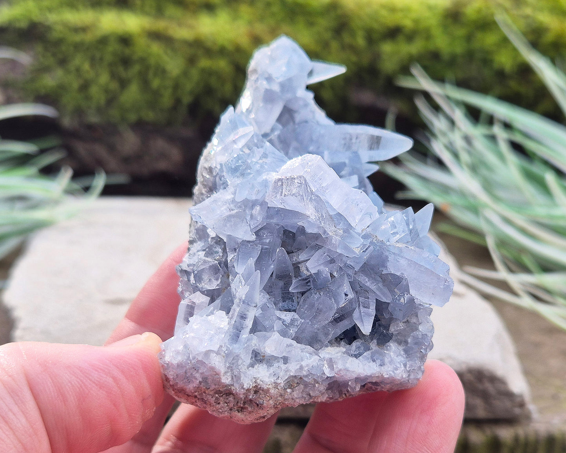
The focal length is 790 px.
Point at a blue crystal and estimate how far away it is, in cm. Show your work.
Pixel: (298, 257)
Edge pixels: (295, 404), (298, 48)
Span in the image = sqrt((298 - 295)^2 + (404 - 48)^2) = 356 px
Physical span ≈ 7.6 cm
Depth = focal length * physical span / span in the image = 790 * 7.6 / 356 = 16.9 cm
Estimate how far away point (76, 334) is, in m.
0.255
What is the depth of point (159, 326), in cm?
20.8
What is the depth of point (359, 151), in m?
0.188
